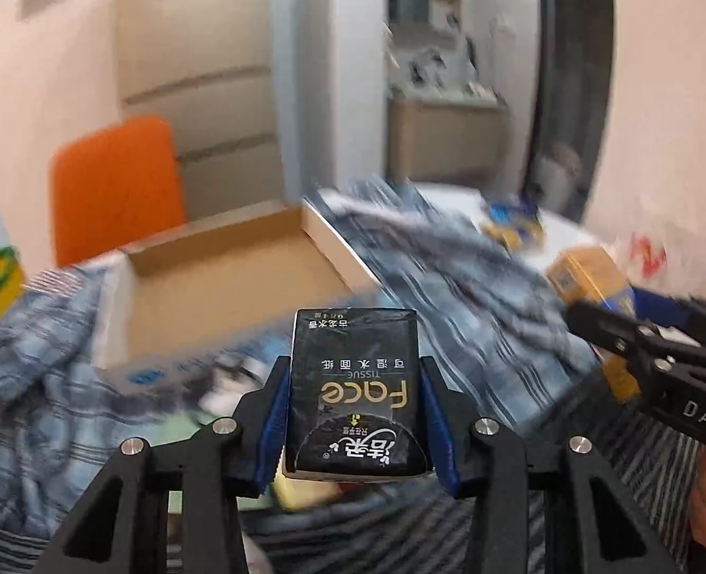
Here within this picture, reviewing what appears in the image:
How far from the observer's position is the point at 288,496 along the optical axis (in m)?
0.148

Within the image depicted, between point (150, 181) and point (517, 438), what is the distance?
2.203ft

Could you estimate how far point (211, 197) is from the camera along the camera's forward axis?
1022 mm

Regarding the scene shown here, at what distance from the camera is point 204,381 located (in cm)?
21.9

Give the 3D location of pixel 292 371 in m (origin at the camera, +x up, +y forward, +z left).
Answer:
(-0.028, 0.105, 0.020)

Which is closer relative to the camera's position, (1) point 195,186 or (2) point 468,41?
(1) point 195,186

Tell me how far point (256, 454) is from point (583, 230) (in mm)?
582

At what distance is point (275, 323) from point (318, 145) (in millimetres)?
1318

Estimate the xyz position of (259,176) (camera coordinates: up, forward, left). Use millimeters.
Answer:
(391, 1075, 333)

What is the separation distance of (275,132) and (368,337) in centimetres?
109.1

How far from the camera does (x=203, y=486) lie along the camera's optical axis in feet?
0.170

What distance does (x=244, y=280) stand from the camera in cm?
33.7

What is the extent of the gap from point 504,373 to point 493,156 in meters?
1.842

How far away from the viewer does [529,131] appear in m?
1.568

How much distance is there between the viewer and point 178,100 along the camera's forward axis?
0.781 meters

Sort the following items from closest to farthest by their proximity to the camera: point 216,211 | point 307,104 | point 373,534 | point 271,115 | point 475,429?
point 475,429
point 373,534
point 271,115
point 216,211
point 307,104

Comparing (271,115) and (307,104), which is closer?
(271,115)

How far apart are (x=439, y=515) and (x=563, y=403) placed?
0.136 metres

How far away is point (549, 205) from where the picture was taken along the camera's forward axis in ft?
6.714

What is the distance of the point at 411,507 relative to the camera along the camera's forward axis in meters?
0.141

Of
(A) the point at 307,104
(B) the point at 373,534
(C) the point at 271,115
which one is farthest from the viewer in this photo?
(A) the point at 307,104

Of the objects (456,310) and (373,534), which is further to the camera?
(456,310)

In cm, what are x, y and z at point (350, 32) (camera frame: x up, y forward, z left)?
(97.6, 96.6, 1.0)
